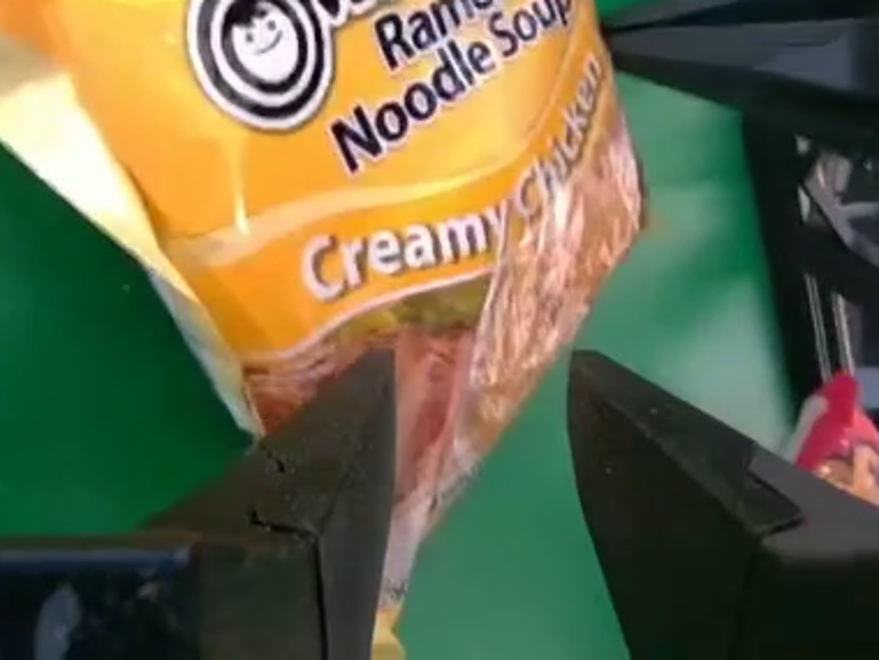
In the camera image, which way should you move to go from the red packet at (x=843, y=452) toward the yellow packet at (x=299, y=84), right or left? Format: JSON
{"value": "left"}

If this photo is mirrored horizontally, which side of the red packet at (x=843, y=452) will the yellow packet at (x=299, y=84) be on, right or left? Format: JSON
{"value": "right"}

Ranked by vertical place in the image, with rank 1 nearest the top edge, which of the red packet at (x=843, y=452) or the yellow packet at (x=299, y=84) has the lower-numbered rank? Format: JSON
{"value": "the yellow packet"}

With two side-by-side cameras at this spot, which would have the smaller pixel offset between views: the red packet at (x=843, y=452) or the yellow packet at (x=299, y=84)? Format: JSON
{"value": "the red packet"}

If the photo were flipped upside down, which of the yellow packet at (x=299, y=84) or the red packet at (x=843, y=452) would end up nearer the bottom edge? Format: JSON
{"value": "the yellow packet"}

